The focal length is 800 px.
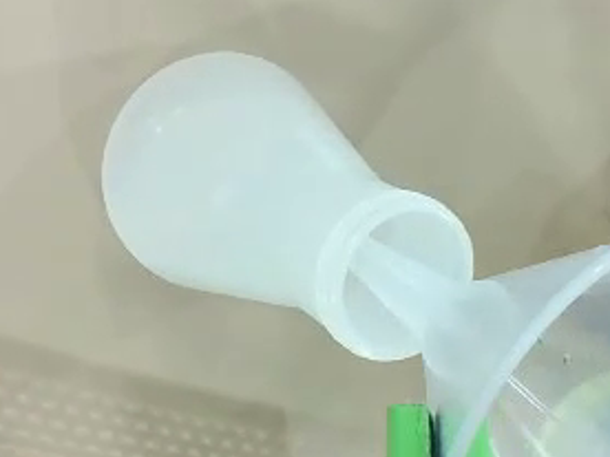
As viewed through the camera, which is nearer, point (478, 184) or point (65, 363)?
point (65, 363)

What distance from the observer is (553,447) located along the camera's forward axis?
0.172 meters

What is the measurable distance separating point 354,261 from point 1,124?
18.0 centimetres

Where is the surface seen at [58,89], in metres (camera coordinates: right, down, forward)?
(-0.105, -0.058, 0.325)

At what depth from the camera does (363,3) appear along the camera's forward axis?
0.373 metres

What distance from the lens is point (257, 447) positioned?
411 millimetres

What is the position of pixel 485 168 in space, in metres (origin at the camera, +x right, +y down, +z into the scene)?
(0.098, -0.033, 0.428)

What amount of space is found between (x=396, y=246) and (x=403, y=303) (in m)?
0.017

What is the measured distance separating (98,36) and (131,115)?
3.7 centimetres

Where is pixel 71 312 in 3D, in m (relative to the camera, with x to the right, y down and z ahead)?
(-0.106, 0.037, 0.351)

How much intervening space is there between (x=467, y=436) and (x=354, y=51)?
0.282m

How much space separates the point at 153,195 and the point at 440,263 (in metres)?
0.133

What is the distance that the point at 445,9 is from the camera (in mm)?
392

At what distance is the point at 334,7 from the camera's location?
368 millimetres

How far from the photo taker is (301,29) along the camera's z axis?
36.4cm

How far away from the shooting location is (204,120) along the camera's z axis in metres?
0.305

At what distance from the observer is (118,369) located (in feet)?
1.204

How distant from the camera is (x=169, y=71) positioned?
0.336 m

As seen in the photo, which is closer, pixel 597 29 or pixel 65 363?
pixel 65 363
